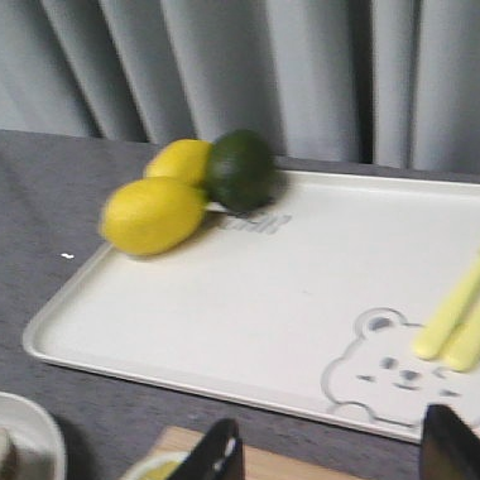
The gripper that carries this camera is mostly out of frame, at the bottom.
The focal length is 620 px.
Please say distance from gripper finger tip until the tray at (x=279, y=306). 36.9 centimetres
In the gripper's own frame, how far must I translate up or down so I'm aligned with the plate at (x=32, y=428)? 15.7 centimetres down
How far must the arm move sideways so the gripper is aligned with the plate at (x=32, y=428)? 19.5 centimetres to the left
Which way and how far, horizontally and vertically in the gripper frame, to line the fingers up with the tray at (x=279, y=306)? 4.1 centimetres to the left, then 11.2 centimetres down
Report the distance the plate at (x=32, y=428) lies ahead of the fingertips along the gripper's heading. 25.0 centimetres
